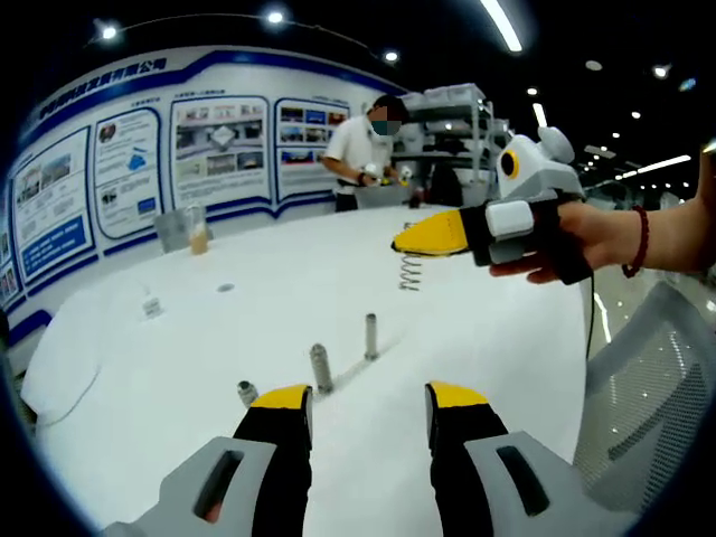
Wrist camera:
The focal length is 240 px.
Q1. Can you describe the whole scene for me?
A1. A large white table holds several small metallic cylindrical parts, and a hand wearing a red bracelet reaches in from the right with a yellow-tipped gripper near a spring. Behind the table, a masked person in a white shirt stands near shelves. Blue and white display panels line the wall, and bright lights shine from a dark ceiling.

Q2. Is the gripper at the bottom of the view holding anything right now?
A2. No, its jaws are open with nothing between them.

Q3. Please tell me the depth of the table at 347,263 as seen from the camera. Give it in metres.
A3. Its depth is about 0.56 metres.

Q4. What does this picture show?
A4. A gripper camera looks over a white table with a few small metal parts on it, while a hand on the right works another yellow-tipped gripper near a coiled spring.

